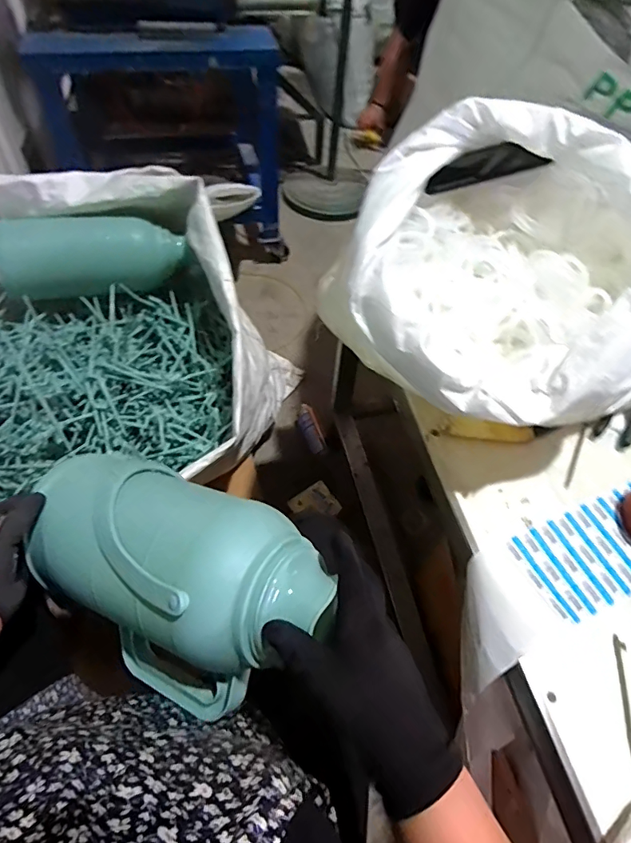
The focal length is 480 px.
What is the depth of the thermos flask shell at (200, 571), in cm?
47.8
